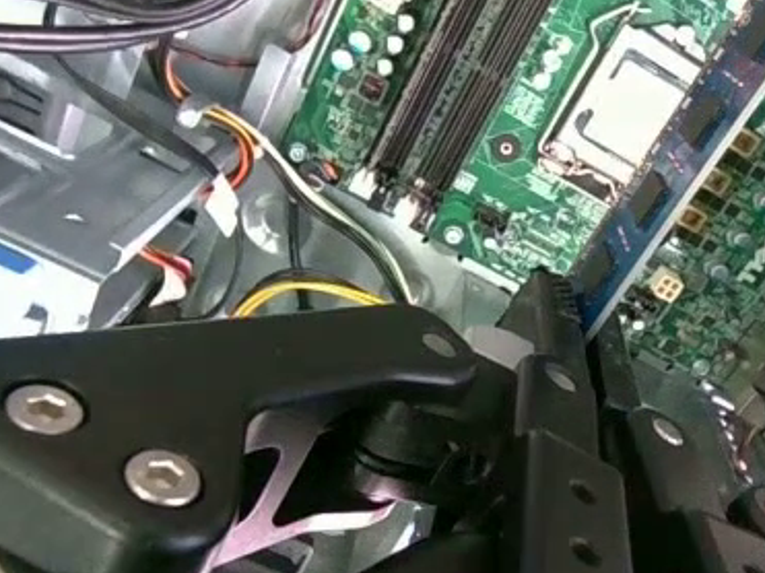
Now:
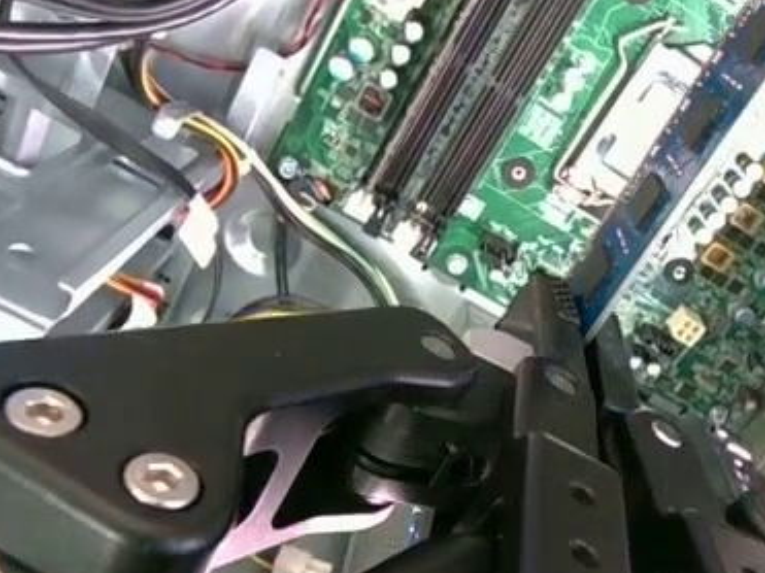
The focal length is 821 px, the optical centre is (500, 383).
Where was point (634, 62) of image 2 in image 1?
[605, 43]
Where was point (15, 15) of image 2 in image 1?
[58, 19]
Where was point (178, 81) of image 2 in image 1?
[197, 78]
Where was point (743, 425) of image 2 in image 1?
[725, 377]
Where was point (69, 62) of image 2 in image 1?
[103, 60]
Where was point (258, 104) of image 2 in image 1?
[269, 94]
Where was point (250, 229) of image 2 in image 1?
[265, 211]
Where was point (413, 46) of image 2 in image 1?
[406, 36]
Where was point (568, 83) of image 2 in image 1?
[546, 64]
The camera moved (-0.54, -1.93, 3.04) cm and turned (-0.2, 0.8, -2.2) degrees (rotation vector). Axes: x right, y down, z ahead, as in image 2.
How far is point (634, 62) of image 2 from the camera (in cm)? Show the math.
Match in image 1: (605, 43)
Lens distortion: small
Without the rotation = (605, 43) rotated by (0.2, -0.8, 2.2) degrees = (607, 44)
Shift in x = 607 - 634 = -27 px
Pixels from centre = 607 - 500 = 107 px
Depth = (focal length * move right - pixels from centre * move ahead) / shift = (821 * (-0.54) - 107 * 3.04) / (-27) = (-443.34 - 325.28) / (-27) = -768.62 / (-27) = 28.5 cm
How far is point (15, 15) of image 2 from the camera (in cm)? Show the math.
Match in image 1: (58, 19)
Lens distortion: too large to triangulate
Depth by eye ~ 21.5 cm
